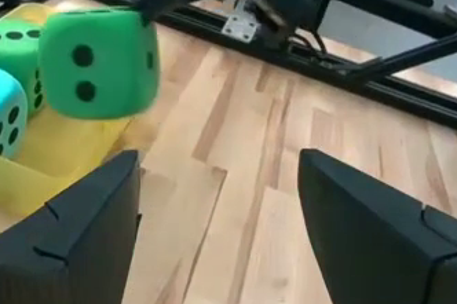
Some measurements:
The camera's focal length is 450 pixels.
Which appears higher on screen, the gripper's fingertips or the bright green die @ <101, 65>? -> The bright green die @ <101, 65>
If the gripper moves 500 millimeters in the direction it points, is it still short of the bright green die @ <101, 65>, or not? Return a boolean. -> False
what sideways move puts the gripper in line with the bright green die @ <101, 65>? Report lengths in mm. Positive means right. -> -70
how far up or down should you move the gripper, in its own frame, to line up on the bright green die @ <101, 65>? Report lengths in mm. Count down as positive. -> 40
